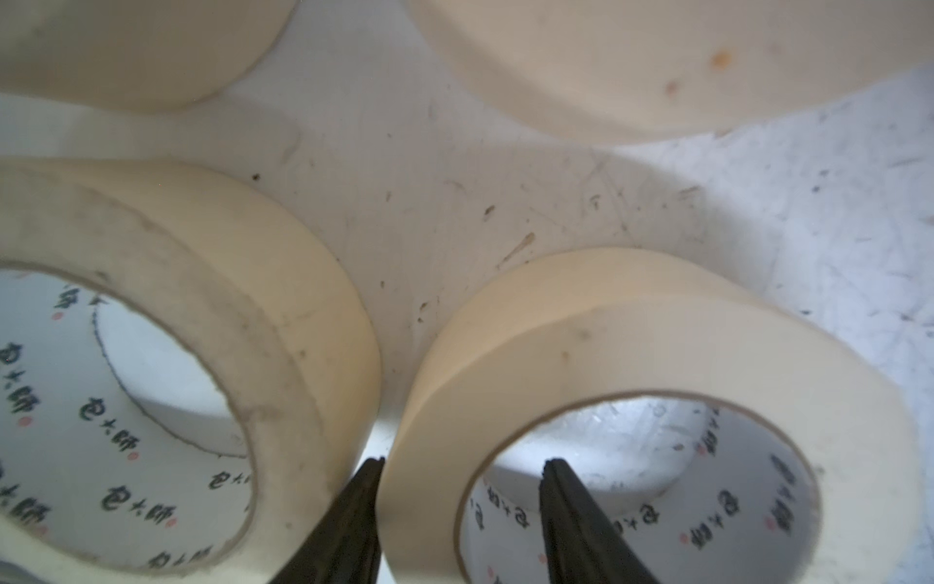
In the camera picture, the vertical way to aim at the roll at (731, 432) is up.
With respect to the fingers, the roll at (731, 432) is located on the right.
